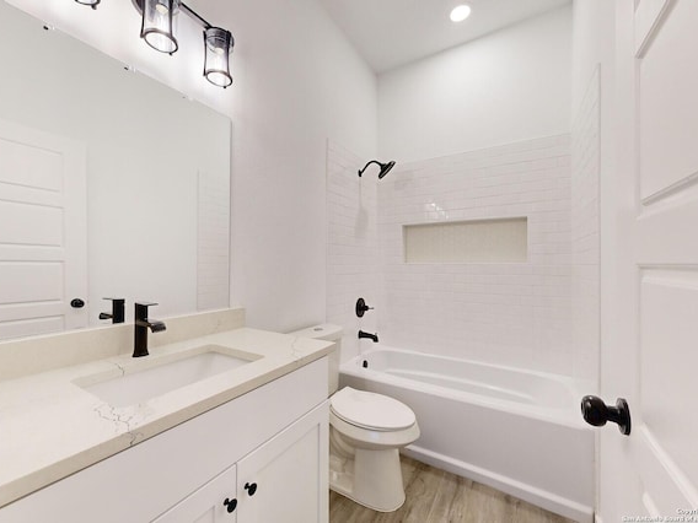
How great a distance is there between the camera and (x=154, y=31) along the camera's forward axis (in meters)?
1.08

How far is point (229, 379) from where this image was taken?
85 centimetres

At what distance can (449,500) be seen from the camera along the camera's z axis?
64.8 inches

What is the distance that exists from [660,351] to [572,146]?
208cm

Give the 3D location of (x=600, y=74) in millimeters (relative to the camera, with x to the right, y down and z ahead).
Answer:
(1108, -832, 1448)

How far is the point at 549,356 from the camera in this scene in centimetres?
228

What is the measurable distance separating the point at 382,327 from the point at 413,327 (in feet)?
0.94

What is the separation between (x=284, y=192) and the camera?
1.85m

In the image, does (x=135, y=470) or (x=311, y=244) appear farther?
(x=311, y=244)

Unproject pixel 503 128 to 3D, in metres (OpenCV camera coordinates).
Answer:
(1.16, -1.01, 2.44)

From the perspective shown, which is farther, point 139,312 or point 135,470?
point 139,312

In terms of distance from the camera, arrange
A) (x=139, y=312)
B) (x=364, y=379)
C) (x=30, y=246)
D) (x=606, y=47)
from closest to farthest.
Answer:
1. (x=30, y=246)
2. (x=139, y=312)
3. (x=606, y=47)
4. (x=364, y=379)

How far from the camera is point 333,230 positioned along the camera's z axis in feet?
7.62

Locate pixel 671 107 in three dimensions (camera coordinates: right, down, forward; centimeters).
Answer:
(50, -24, 52)

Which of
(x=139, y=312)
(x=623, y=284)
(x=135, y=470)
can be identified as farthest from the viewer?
(x=139, y=312)

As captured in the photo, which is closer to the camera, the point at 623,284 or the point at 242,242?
the point at 623,284

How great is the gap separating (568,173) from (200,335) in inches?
98.1

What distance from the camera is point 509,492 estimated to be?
169cm

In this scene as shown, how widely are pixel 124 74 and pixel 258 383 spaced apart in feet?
3.87

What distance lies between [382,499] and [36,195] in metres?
1.88

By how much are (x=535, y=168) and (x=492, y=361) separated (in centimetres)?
146

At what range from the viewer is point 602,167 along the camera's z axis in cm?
142

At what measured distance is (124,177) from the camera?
3.64ft
